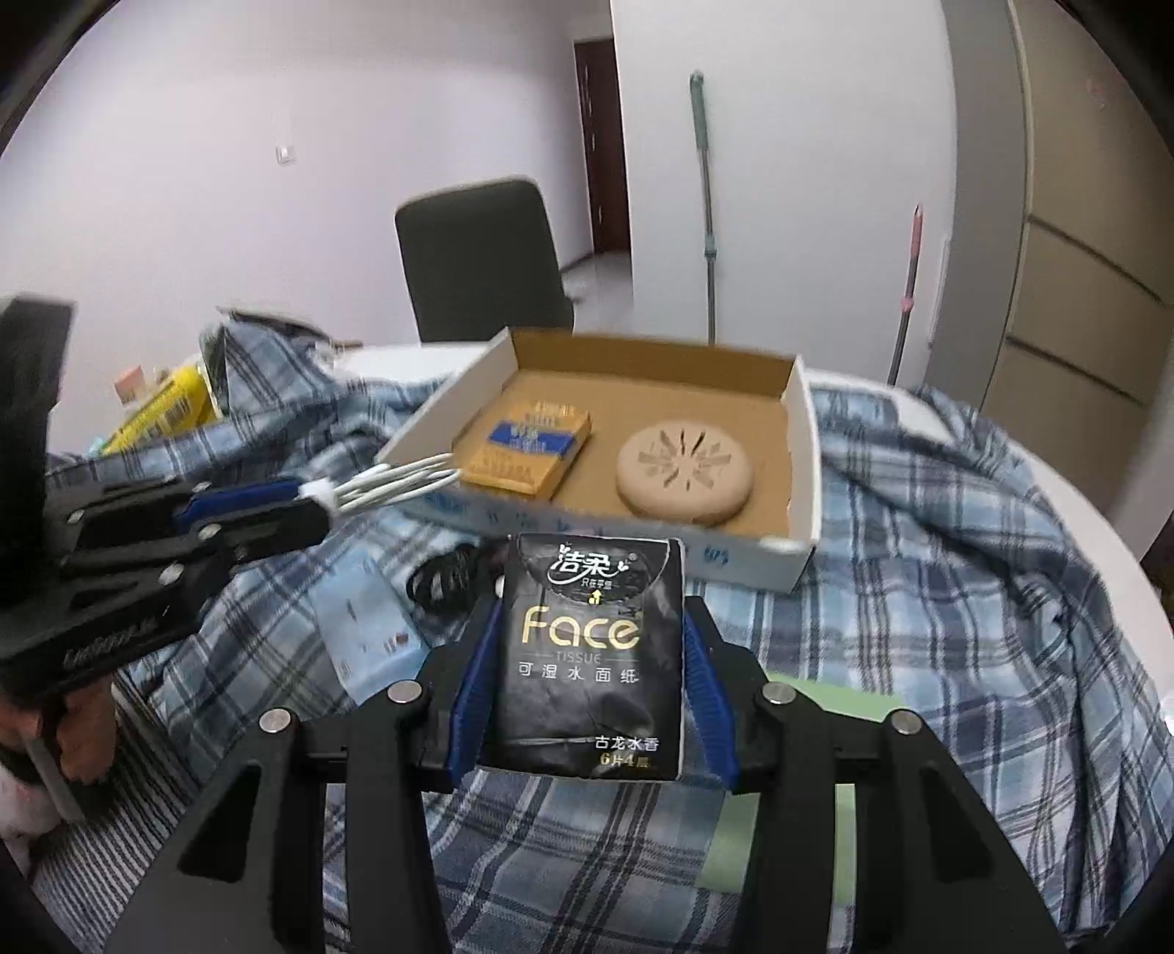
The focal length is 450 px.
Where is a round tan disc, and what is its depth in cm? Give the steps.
Position in the image: (684, 475)
Edges: (617, 462), (752, 479)
Size in pixels = √((752 − 617)² + (479 − 462)²) = 136 px
Physical size ≈ 8.0 cm
Distance from the camera = focal length × physical size ÷ size in pixels = 450 × 8.0 ÷ 136 = 26.5 cm
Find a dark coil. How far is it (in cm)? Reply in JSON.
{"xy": [439, 583], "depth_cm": 19.4}
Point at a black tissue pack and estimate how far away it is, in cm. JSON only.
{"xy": [594, 652], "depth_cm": 10.2}
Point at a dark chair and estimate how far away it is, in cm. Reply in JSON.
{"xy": [481, 257], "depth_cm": 93.9}
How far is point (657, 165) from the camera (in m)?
1.029
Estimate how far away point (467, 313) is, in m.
1.048
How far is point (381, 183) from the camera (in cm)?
160.7
